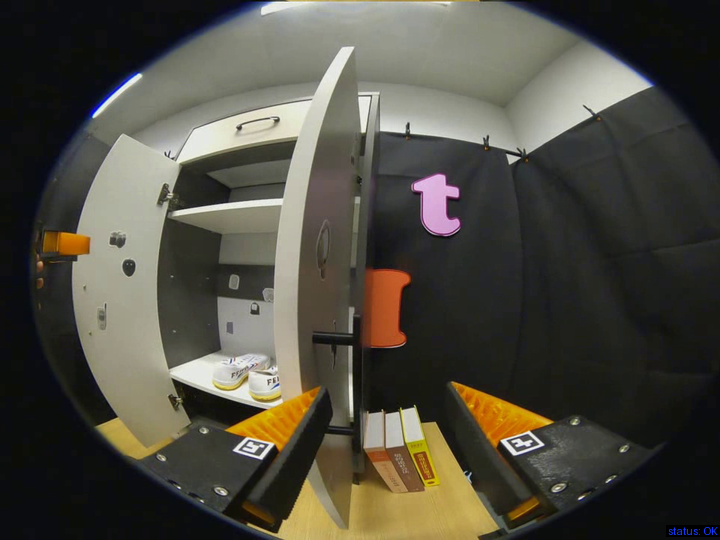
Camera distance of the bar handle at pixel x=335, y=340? ~15.5 cm
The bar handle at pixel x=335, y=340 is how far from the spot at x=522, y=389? ~95.8 cm
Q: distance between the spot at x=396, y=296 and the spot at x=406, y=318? ~9.3 cm
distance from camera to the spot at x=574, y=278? ~57.7 cm
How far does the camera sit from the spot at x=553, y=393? ~53.4 cm
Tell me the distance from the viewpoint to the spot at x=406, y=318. ~78.9 cm
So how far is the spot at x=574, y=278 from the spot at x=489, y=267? ~33.6 cm
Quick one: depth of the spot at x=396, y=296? ~81.8 cm
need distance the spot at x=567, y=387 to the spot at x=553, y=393 ~6.9 cm
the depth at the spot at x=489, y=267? ~77.6 cm
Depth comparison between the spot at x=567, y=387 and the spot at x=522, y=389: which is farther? the spot at x=522, y=389
